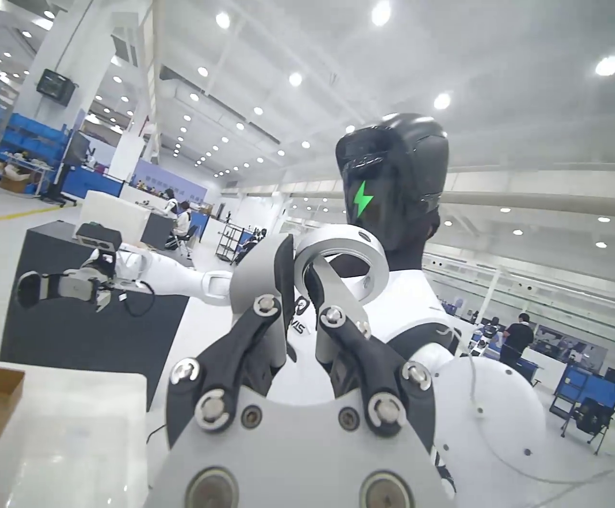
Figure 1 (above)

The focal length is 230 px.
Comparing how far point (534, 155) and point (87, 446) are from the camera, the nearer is point (87, 446).
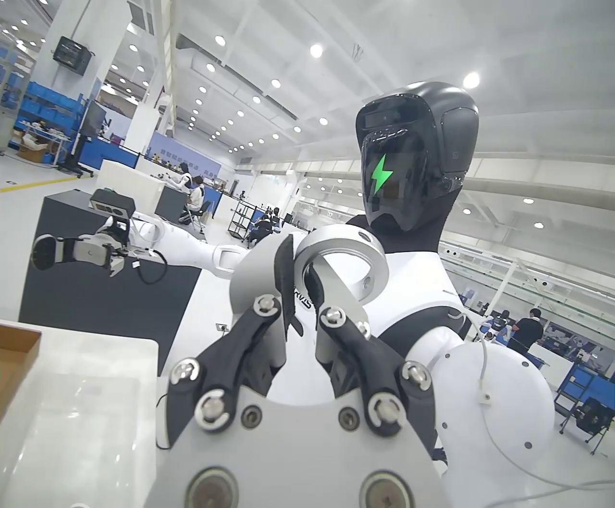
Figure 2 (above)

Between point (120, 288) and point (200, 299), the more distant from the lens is point (200, 299).
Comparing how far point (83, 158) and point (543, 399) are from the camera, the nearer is point (543, 399).
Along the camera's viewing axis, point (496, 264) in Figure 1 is 703 centimeters out.
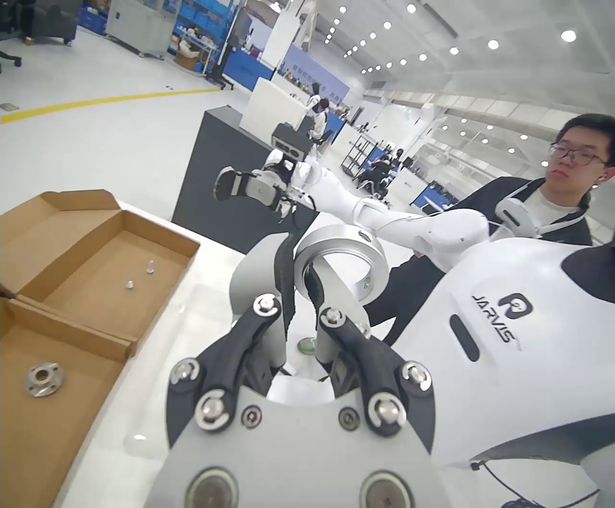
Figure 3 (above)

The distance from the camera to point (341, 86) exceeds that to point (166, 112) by 314 centimeters.
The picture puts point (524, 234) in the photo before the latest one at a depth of 652 centimeters.
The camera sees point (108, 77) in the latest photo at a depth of 282 centimeters.
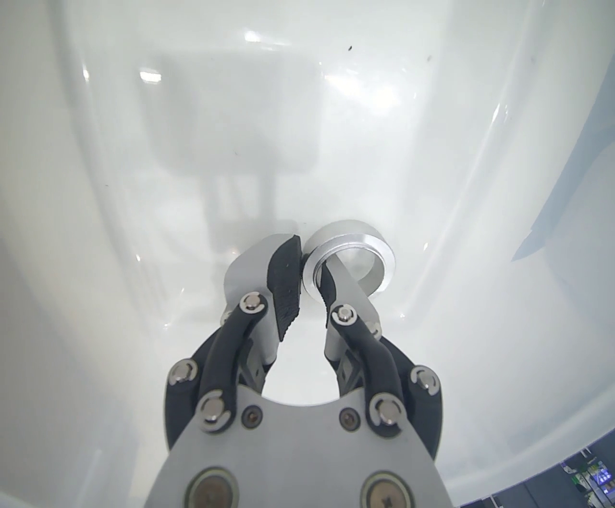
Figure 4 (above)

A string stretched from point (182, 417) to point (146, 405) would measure 18 centimeters.
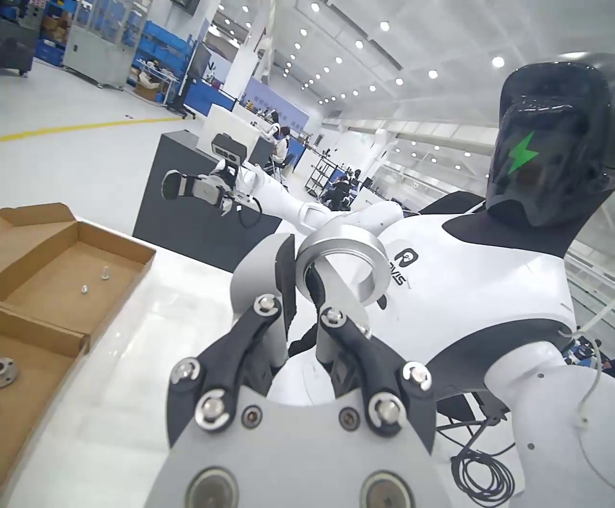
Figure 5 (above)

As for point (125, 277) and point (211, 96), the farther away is point (211, 96).
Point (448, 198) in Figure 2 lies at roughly 36 centimeters from the camera.
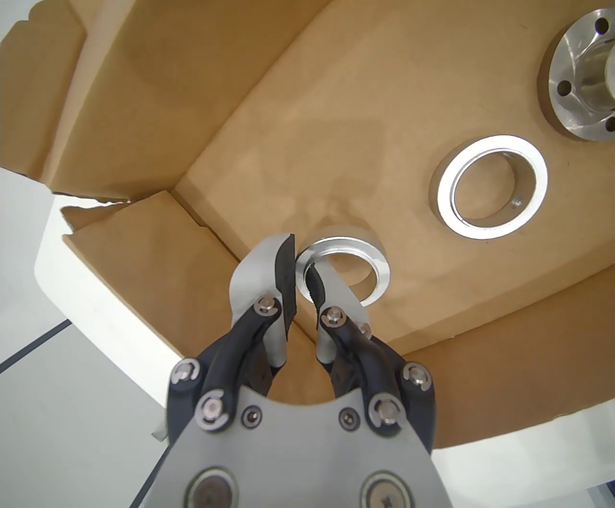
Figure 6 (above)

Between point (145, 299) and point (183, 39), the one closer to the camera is point (183, 39).
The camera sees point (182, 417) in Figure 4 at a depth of 6 centimeters.
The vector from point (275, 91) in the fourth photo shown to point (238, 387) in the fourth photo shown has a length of 10 centimeters.
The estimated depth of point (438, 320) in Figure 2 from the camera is 30 centimeters.
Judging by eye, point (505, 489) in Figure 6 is 22 centimeters from the camera.
